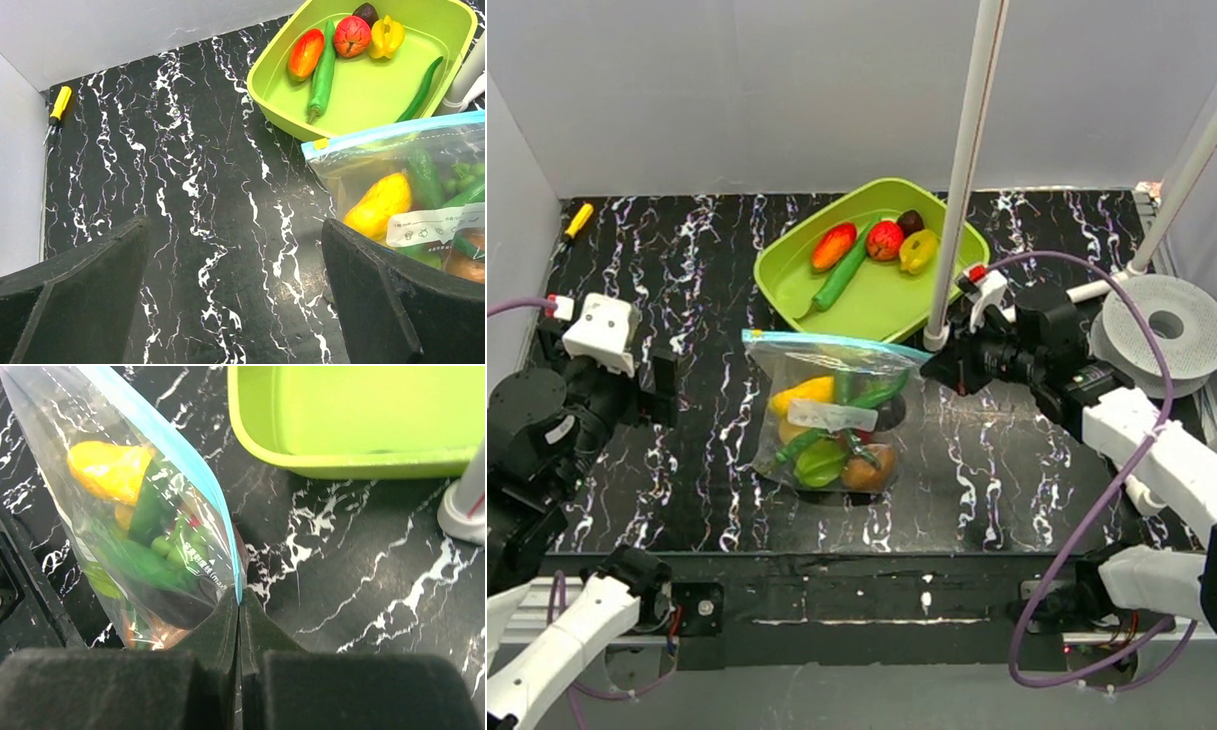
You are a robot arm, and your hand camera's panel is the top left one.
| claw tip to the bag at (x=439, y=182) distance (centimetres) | 28.0 |
